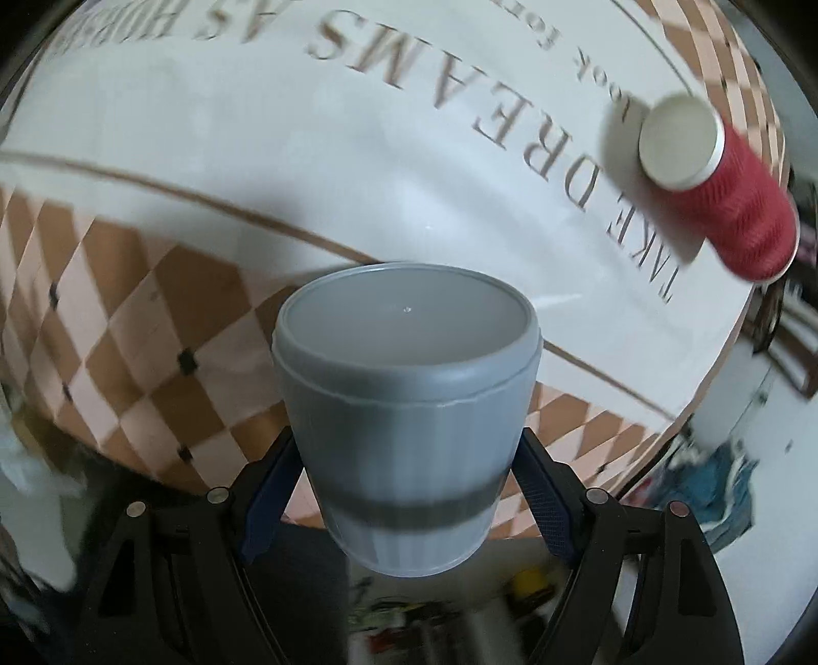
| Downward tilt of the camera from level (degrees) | 61 |
